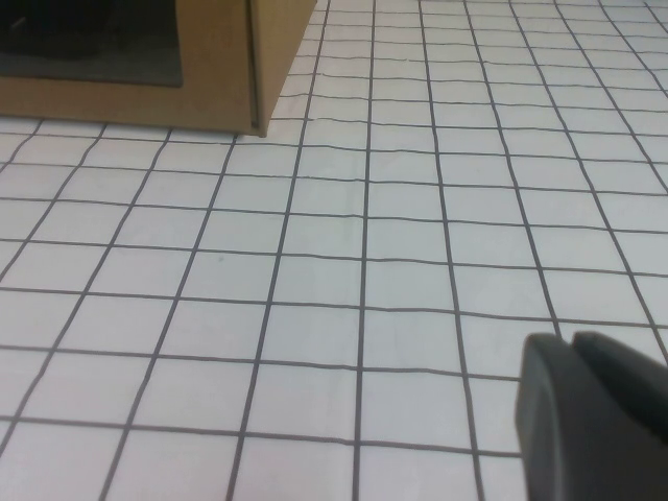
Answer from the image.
Query: how far behind the spot at pixel (84,483), depth-wise, is the spot at pixel (104,290)?
Result: 8.2 cm, approximately.
Query: Looking at this photo, what's the depth of the spot at pixel (473,94)?
Result: The depth is 50.4 cm.
Query: Which of these is closer to the viewer: the spot at pixel (103,169) or the spot at pixel (554,259)?
Result: The spot at pixel (554,259) is closer to the camera.
